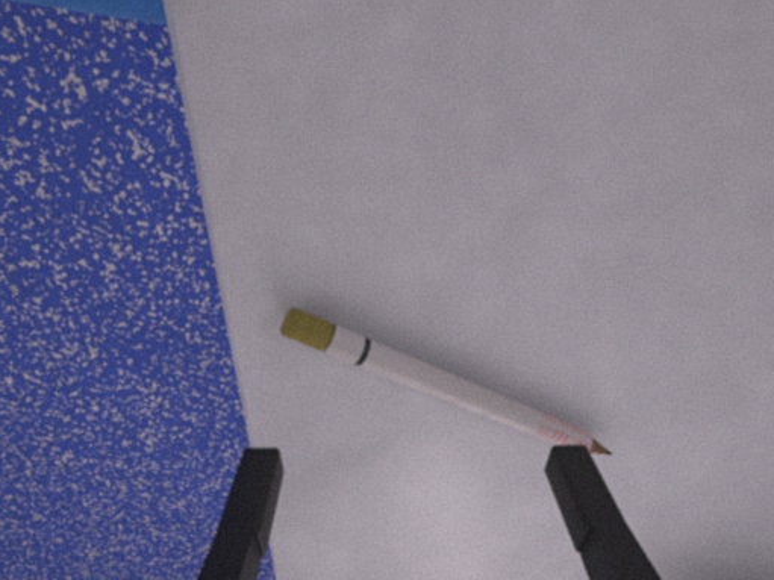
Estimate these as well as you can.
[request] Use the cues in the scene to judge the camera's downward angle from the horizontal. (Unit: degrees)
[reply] 59
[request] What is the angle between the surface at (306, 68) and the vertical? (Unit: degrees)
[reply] 90
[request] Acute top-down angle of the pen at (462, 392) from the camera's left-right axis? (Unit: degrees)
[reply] 31
